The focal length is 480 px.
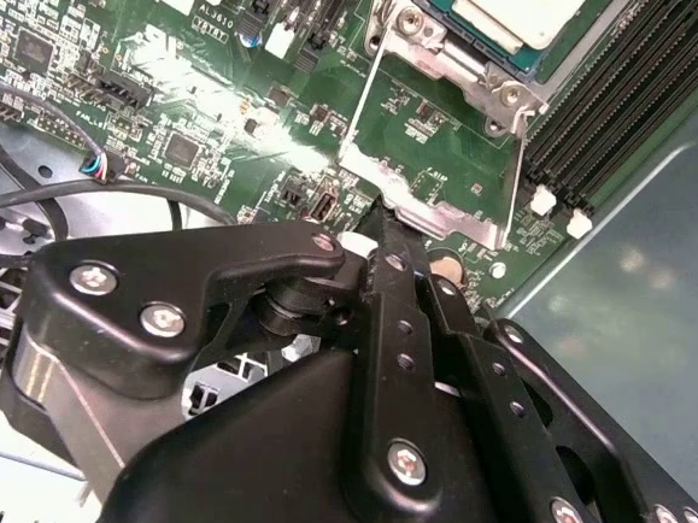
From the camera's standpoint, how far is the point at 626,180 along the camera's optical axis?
0.198 m

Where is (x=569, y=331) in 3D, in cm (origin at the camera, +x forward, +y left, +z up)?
(19.3, -9.0, -2.9)

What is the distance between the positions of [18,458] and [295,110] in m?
0.159

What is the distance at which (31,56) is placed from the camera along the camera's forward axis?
0.170 metres

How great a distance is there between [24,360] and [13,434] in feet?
0.408

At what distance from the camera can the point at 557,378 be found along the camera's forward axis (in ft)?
0.356

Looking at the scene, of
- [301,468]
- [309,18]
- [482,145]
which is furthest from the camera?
[482,145]

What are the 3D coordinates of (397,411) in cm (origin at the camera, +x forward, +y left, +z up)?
(7.0, -0.7, -2.2)

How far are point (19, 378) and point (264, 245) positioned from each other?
0.048 m

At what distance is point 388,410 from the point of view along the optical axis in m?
0.070

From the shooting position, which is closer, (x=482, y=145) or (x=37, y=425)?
(x=37, y=425)

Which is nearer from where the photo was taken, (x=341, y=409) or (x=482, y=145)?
(x=341, y=409)

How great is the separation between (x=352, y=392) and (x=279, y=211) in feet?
0.453

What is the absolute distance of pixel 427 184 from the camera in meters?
0.199

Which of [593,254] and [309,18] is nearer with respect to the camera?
[309,18]

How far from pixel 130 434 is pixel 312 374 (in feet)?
0.092

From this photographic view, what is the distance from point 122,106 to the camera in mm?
181

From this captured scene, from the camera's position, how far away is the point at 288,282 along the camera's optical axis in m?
0.107

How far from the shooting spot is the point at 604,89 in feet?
0.581

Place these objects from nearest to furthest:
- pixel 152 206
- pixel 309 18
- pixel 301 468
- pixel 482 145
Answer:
pixel 301 468 → pixel 309 18 → pixel 482 145 → pixel 152 206

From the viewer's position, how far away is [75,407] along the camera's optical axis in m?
0.066

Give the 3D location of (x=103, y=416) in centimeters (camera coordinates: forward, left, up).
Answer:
(6.4, 3.3, -2.1)

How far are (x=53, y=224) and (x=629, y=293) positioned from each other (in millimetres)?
225
